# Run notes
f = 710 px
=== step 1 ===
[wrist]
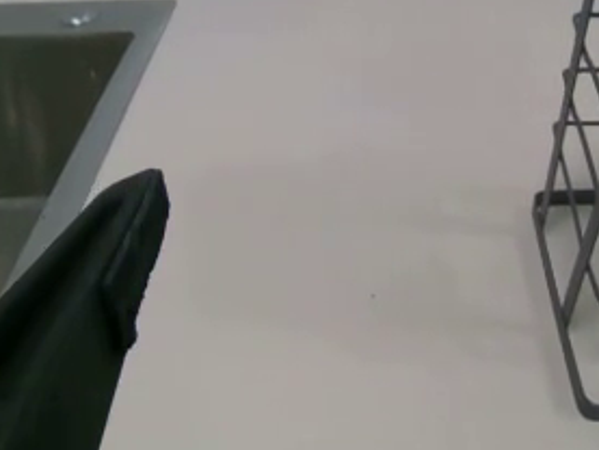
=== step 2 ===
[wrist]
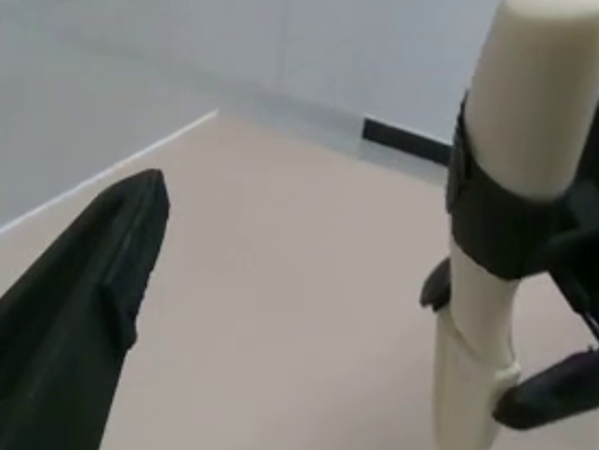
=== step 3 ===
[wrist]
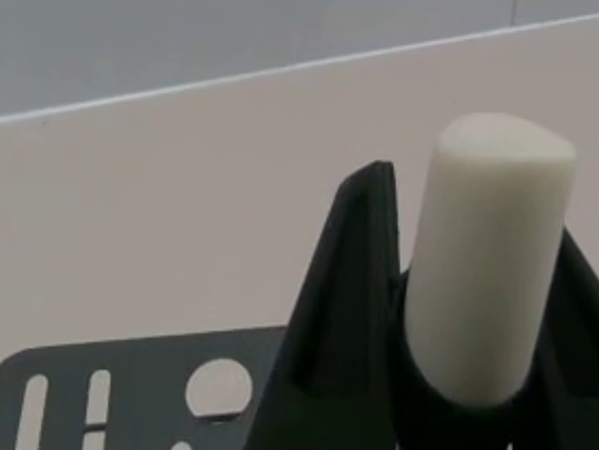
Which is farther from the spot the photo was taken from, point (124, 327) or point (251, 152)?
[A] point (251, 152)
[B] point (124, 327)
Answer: A
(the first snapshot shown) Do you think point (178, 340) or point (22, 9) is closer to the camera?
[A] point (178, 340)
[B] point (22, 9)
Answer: A
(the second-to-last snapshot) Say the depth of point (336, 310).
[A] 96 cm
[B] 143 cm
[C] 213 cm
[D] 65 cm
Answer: D
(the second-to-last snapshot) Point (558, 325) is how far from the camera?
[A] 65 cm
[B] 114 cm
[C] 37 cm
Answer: A
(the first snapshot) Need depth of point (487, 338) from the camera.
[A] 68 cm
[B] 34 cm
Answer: B
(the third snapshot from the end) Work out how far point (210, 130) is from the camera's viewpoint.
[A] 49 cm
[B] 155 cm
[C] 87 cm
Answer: A
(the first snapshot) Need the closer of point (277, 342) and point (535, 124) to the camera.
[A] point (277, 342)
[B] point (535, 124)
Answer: A
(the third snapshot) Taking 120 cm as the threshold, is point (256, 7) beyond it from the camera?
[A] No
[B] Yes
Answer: A
